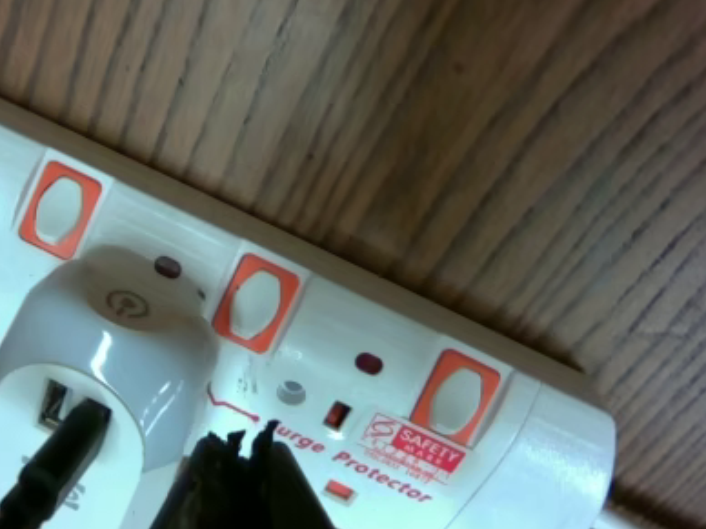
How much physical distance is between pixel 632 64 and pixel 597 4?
1.6 centimetres

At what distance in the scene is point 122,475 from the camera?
12.1 centimetres

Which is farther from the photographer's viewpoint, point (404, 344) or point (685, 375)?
point (685, 375)

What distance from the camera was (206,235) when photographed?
14.0 cm

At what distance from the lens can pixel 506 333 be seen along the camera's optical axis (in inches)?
6.65

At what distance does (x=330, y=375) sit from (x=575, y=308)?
0.221ft

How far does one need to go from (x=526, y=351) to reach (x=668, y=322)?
3.6 cm

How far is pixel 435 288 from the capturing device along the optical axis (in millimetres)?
164

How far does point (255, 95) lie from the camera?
5.79 inches

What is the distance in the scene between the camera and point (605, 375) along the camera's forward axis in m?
0.172

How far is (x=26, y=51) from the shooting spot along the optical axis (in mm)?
144

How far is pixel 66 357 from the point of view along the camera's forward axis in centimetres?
11.0

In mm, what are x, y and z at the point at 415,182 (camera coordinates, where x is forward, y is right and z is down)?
(153, 15, -21)

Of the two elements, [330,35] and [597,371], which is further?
[597,371]

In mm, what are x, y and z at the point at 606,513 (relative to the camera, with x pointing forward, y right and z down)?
(174, 68, 68)

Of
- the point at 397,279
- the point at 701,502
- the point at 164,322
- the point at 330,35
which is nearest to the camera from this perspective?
the point at 164,322

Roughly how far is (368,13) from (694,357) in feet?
0.397

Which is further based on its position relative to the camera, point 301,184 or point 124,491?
point 301,184

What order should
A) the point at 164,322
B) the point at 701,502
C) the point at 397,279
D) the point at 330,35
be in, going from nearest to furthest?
1. the point at 164,322
2. the point at 330,35
3. the point at 397,279
4. the point at 701,502

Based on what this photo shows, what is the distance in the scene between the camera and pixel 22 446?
0.120 metres

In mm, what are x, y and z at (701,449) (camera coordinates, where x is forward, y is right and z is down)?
(179, 94, 51)

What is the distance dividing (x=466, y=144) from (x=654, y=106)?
1.61 inches

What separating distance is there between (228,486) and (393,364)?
0.253 feet
